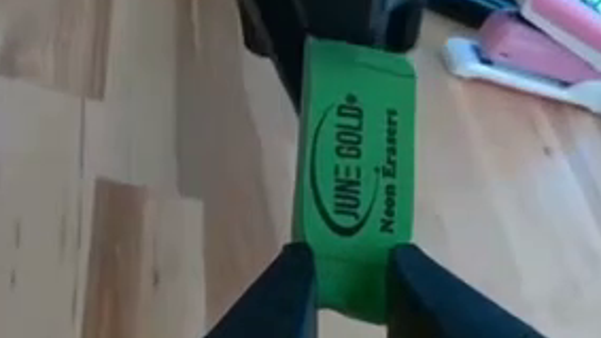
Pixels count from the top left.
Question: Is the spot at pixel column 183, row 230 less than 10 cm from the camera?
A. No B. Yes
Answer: A.

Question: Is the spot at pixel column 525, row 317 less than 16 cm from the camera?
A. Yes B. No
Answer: B.

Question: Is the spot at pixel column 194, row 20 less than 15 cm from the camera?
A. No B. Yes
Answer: A.

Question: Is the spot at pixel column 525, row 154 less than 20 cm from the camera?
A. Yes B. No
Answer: B.

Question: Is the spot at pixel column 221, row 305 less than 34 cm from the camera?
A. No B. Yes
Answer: B.

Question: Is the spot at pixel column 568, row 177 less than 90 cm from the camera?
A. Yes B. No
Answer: A.

